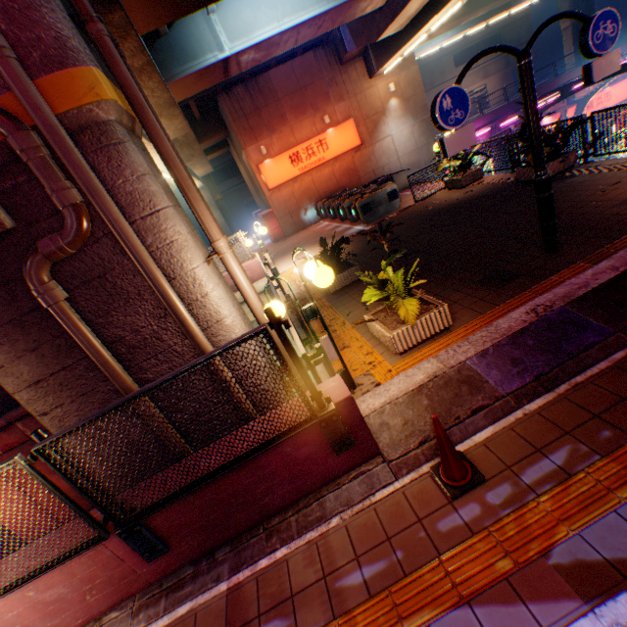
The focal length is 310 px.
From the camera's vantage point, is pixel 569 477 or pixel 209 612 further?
pixel 209 612

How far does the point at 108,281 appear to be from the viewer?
3.89m

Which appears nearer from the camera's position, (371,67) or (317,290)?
(317,290)

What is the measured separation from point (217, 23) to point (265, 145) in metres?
8.33

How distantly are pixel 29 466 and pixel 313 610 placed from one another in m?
2.74

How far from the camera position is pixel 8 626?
10.9 feet

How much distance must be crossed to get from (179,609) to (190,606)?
133 millimetres

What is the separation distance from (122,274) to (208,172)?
2825 cm

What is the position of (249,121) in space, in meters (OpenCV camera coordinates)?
(-3.80, -11.35, 18.58)

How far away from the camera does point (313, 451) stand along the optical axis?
3.53 meters

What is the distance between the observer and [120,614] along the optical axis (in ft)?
11.3

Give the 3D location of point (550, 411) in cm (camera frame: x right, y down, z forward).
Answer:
(255, 106, 338)

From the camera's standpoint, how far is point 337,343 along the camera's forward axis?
6188 millimetres

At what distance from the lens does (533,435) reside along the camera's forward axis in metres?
3.24

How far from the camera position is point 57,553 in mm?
2975

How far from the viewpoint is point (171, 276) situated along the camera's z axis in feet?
13.3

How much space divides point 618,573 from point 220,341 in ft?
14.3

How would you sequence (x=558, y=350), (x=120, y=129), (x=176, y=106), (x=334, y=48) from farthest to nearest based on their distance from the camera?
(x=334, y=48) > (x=176, y=106) > (x=558, y=350) > (x=120, y=129)

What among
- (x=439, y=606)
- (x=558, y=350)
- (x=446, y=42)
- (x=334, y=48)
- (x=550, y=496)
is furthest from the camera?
(x=446, y=42)

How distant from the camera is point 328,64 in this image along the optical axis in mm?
18609

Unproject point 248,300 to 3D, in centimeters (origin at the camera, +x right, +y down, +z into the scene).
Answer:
(-100, -20, 481)

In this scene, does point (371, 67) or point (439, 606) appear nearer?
point (439, 606)

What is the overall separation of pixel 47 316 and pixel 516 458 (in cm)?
552
